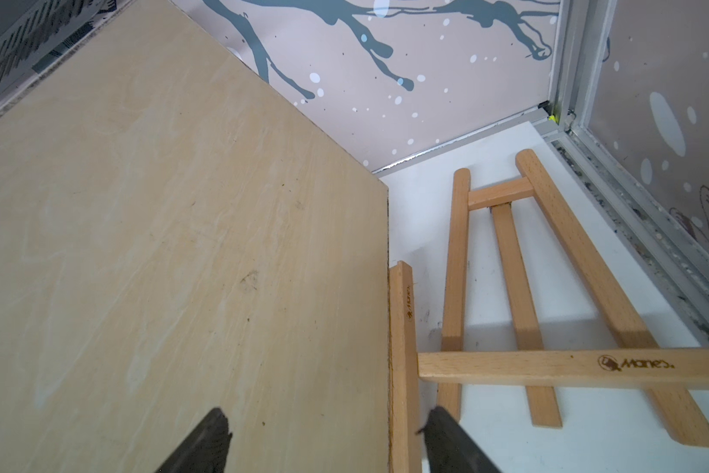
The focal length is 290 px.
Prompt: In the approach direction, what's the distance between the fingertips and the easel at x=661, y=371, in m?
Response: 0.080

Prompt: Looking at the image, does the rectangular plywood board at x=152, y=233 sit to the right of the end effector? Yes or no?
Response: No

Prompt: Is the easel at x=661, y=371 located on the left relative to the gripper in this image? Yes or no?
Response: No

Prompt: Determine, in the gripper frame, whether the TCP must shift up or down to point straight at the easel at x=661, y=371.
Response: down

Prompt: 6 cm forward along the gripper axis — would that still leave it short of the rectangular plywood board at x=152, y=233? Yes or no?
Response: Yes

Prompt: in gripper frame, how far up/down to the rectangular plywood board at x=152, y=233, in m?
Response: 0.023 up

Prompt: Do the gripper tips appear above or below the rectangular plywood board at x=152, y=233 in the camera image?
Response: Below

